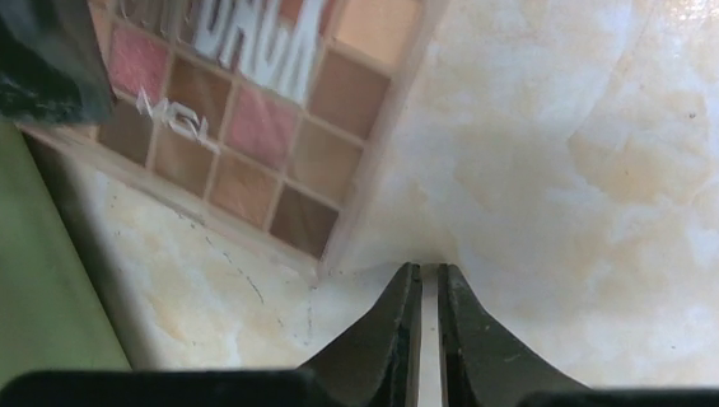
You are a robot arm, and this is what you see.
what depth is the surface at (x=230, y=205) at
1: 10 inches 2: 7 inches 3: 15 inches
2: 7 inches
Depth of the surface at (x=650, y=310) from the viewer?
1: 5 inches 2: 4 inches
1: 5 inches
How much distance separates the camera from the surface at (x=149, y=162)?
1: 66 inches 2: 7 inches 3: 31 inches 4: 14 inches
2: 7 inches
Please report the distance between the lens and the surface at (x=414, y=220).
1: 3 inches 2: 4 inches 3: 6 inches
3: 6 inches
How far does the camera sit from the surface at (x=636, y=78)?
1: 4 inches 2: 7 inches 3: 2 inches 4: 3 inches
1: 4 inches
